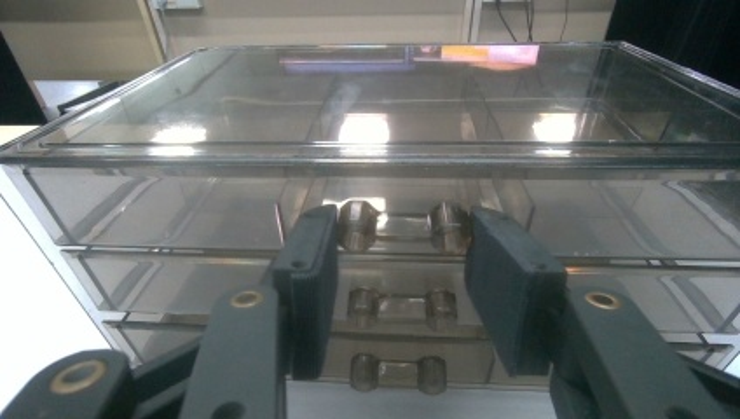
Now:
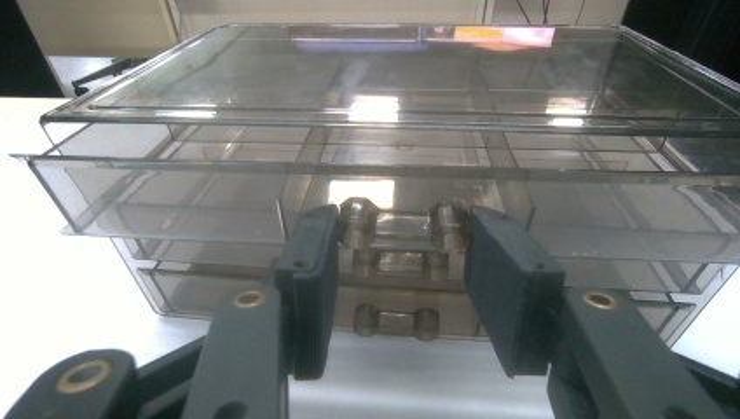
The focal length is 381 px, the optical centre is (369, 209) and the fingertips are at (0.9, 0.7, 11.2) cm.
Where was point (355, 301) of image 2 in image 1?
[351, 350]
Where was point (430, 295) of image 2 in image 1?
[434, 344]
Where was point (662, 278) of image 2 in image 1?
[691, 315]
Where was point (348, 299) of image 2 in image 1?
[343, 348]
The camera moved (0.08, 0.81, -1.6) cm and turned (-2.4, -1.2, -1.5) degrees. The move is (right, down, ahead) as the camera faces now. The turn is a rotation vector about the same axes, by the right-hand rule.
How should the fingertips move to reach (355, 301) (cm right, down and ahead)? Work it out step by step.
Match in image 1: (351, 350)
Lens distortion: small
With the camera's turn undone = (351, 350) rotated by (2.4, 1.2, 1.5) degrees = (356, 332)
Parallax in y = 332 - 301 = 31 px
Pixels from centre = 332 - 209 = 123 px
Depth = (focal length · move down - pixels from centre · move ahead) / parallax = (381 · 0.81 - 123 · (-1.6)) / 31 = (308.61 - (-196.8)) / 31 = 505.41 / 31 = 16.3 cm
Right of the camera = (x - centre x) · depth / focal length = (355 - 369) · 16.3 / 381 = -0.6 cm
Down from the camera = (y - centre y) · depth / focal length = (301 - 209) · 16.3 / 381 = 3.9 cm
Offset = (right, down, depth) - fingertips = (-0.6, 3.9, 16.3) - (0.9, 0.7, 11.2) = (-1.5, 3.2, 5.1) cm
Between the fingers? no
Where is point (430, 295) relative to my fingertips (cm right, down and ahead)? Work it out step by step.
Match in image 1: (434, 344)
Lens distortion: small
With the camera's turn undone = (434, 344) rotated by (2.4, 1.2, 1.5) degrees = (438, 328)
Parallax in y = 328 - 295 = 33 px
Pixels from centre = 328 - 209 = 119 px
Depth = (focal length · move down - pixels from centre · move ahead) / parallax = (381 · 0.81 - 119 · (-1.6)) / 33 = (308.61 - (-190.4)) / 33 = 499.01 / 33 = 15.1 cm
Right of the camera = (x - centre x) · depth / focal length = (430 - 369) · 15.1 / 381 = 2.4 cm
Down from the camera = (y - centre y) · depth / focal length = (295 - 209) · 15.1 / 381 = 3.4 cm
Offset = (right, down, depth) - fingertips = (2.4, 3.4, 15.1) - (0.9, 0.7, 11.2) = (1.5, 2.7, 3.9) cm
Between the fingers? no
